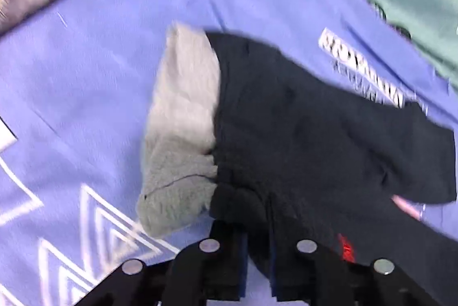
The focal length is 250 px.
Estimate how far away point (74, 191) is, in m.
0.143
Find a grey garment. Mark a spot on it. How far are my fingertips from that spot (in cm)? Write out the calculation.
Where the fingertips would meet: at (255, 198), depth ~ 13.1 cm
Grey garment: at (185, 61), depth ~ 20.1 cm
Ahead = object depth - fingertip depth = 20.1 - 13.1 = 7.0 cm
Right of the fingertips ~ -6.0 cm
Down from the fingertips ~ -9.6 cm
Distance = sqrt(ahead**2 + right**2 + down**2) = sqrt(7.0**2 + (-6.0)**2 + (-9.6)**2) = 13.3 cm
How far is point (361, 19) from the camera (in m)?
0.418
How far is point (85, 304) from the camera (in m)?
0.045
